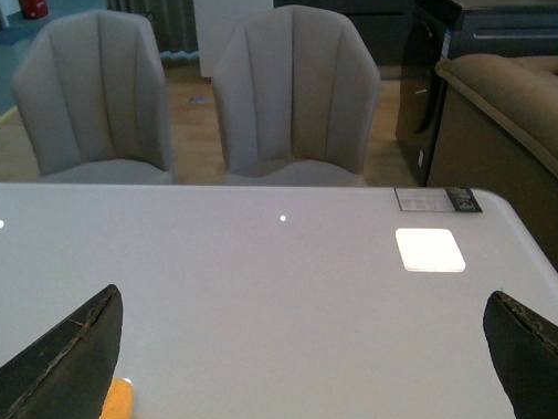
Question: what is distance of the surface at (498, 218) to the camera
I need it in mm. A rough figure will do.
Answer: The depth is 759mm.

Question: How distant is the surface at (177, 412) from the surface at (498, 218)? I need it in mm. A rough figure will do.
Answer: About 604mm apart.

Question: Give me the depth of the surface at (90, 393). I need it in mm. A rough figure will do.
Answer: 84mm from the camera.

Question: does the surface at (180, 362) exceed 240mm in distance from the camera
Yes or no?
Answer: Yes.

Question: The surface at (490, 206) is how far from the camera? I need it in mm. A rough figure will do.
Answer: About 792mm from the camera.

